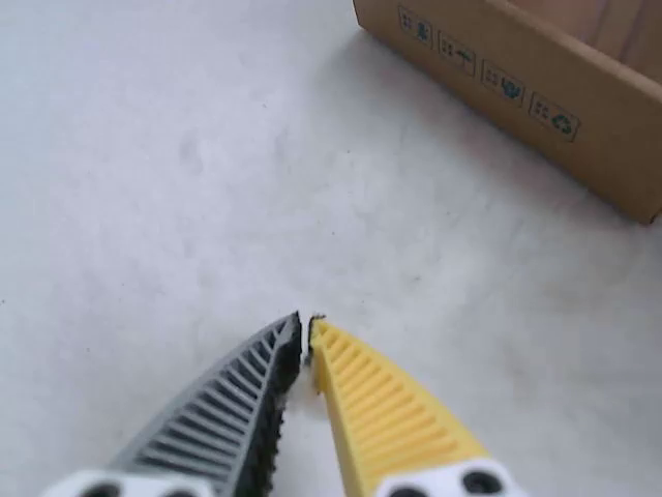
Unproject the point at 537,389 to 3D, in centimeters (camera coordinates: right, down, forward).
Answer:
(6.5, 4.4, 14.8)

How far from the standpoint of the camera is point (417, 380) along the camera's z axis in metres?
0.157

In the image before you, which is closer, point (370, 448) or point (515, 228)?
point (370, 448)

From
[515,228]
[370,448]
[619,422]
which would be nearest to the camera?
[370,448]

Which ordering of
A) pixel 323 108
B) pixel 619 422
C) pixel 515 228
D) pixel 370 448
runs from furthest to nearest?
pixel 323 108
pixel 515 228
pixel 619 422
pixel 370 448

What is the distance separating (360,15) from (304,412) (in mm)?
173

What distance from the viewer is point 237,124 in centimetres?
21.8

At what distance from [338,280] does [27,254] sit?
14.5cm

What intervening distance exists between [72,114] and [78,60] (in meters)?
0.039

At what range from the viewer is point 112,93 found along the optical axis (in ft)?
0.799

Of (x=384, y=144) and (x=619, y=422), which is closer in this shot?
(x=619, y=422)

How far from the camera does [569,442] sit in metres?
0.141

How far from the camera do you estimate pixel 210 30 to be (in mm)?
248

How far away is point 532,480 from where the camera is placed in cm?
13.9

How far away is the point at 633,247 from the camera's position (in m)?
0.160

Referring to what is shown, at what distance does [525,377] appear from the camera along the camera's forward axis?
150mm

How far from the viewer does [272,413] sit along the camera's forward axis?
3.99 inches

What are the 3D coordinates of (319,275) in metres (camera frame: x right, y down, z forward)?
(-0.005, 0.010, 0.179)

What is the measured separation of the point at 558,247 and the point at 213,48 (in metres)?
0.191

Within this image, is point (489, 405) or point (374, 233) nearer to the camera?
point (489, 405)

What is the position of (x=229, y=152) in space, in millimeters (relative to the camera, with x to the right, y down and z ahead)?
(-47, -44, 212)

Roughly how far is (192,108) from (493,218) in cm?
15.0

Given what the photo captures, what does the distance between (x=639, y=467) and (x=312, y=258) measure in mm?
123
